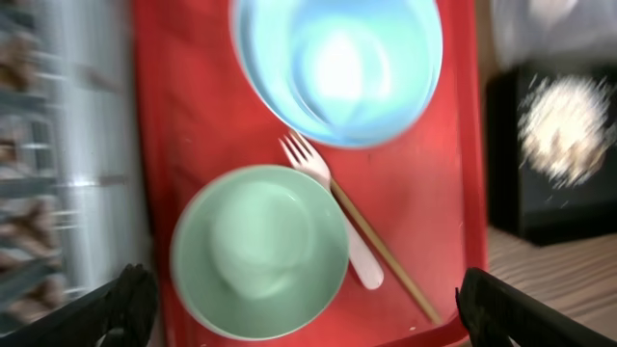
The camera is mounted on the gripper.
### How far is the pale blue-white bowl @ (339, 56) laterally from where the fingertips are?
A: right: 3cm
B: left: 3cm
A

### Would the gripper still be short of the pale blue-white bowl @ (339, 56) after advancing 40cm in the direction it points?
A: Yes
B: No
B

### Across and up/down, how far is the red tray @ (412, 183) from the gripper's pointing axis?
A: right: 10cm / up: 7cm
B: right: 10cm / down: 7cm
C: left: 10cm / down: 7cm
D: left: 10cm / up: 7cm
B

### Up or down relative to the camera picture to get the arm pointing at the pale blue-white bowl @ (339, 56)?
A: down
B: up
B

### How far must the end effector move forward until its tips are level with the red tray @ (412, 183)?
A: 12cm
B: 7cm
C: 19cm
C

